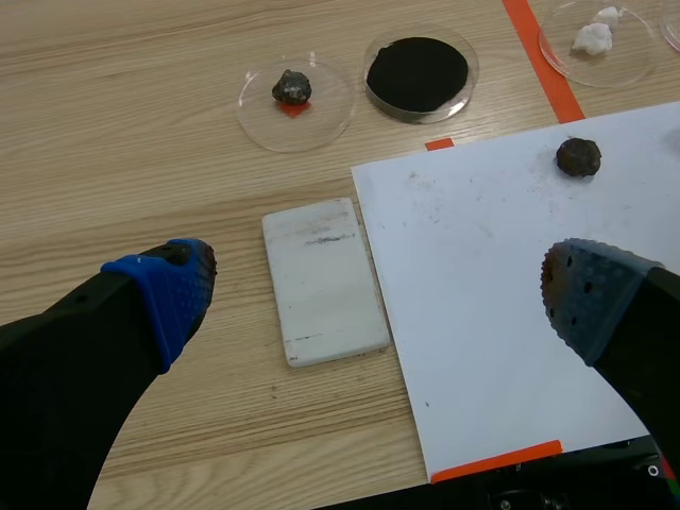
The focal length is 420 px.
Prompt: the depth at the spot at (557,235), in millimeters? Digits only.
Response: 275

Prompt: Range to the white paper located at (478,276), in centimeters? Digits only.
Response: 26.8

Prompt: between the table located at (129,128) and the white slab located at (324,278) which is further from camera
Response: table

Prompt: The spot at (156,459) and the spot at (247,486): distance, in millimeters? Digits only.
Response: 56

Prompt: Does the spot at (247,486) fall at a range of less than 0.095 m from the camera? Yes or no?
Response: No.

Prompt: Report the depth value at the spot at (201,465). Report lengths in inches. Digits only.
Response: 9.4

